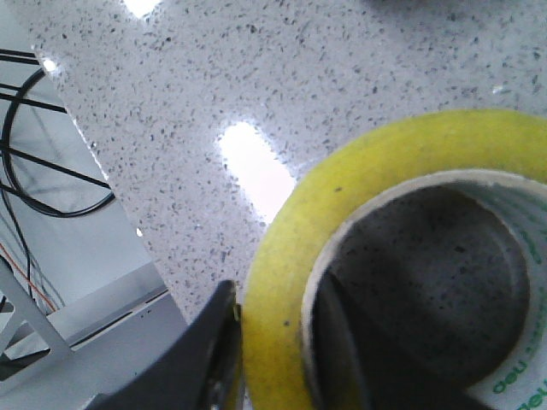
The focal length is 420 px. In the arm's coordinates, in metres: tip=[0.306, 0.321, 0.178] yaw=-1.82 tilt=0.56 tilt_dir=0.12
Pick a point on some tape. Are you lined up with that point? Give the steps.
Tape: pixel (489, 153)
Going straight down, the gripper lands at: (281, 310)
Gap right in the picture ≈ 0.051 m
Gap up in the picture ≈ 0.036 m
Picture right, in the arm's axes = (cos(yaw), sin(yaw)) = (cos(-1.82), sin(-1.82)) = (-0.247, -0.969)
Picture up, in the arm's axes = (-sin(yaw), cos(yaw)) = (0.969, -0.247)
Move = gap right * picture right + gap up * picture up = 0.051 * (-0.247, -0.969) + 0.036 * (0.969, -0.247) = (0.022, -0.058) m
New position = tip + move = (0.306, 0.321) + (0.022, -0.058) = (0.328, 0.263) m
Length of the move = sqrt(0.022^2 + (-0.058)^2) = 0.062 m
Lined up (within 0.02 m)? 0.062 >= 0.02, so no
